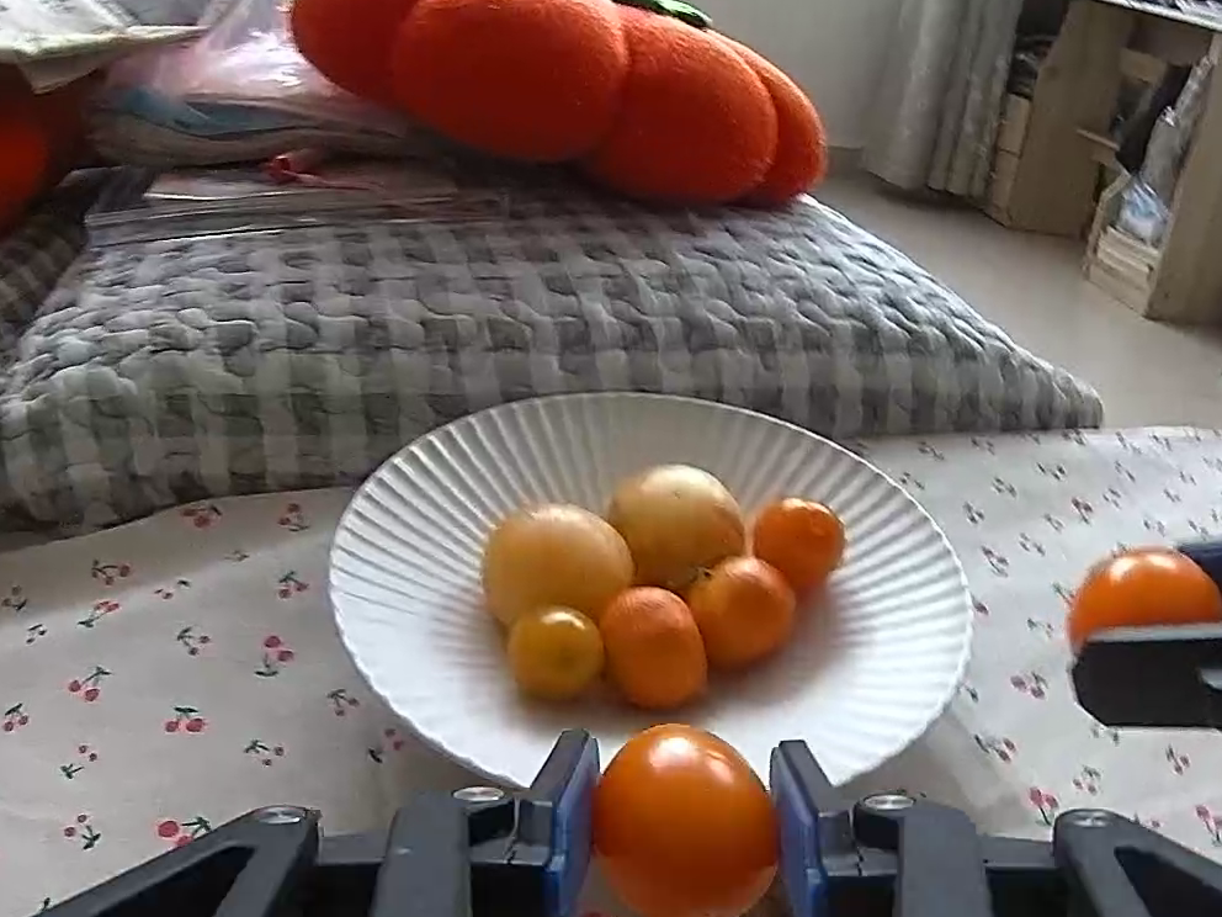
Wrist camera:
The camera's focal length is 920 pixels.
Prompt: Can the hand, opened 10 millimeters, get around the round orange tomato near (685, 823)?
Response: no

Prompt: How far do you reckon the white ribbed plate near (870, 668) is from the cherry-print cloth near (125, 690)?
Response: around 252 millimeters

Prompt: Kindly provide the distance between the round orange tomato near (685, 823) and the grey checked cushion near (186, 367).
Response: around 312 millimeters

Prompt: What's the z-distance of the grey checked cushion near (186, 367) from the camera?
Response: around 339 millimeters

